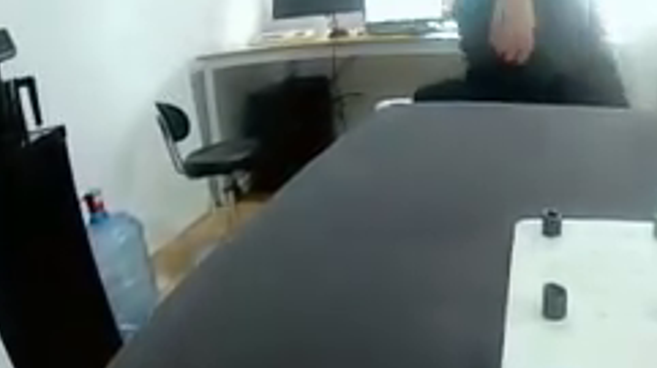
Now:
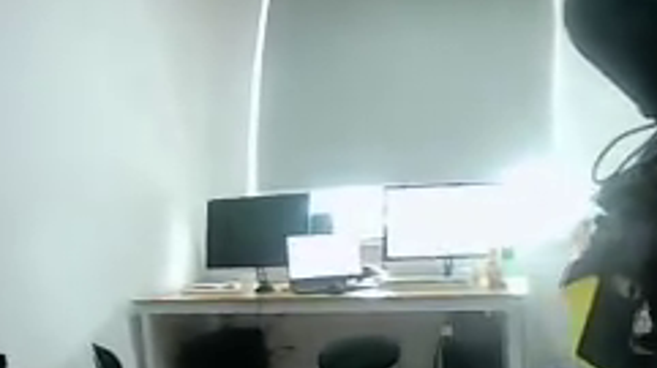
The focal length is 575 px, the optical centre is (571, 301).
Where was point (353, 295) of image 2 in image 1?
[433, 37]
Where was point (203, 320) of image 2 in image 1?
[269, 70]
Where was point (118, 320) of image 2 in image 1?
[181, 77]
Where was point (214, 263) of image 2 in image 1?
[281, 13]
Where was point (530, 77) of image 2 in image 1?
out of view
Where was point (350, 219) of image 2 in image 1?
out of view
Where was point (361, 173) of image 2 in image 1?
out of view
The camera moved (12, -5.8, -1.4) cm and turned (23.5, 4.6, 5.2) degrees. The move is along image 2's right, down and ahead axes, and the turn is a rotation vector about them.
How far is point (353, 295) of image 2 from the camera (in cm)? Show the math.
Match in image 1: (433, 37)
Lens distortion: too large to triangulate
Depth by eye ≈ 196.4 cm
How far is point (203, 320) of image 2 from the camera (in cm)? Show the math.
Match in image 1: (269, 70)
Lens distortion: too large to triangulate
Depth by eye ≈ 222.1 cm
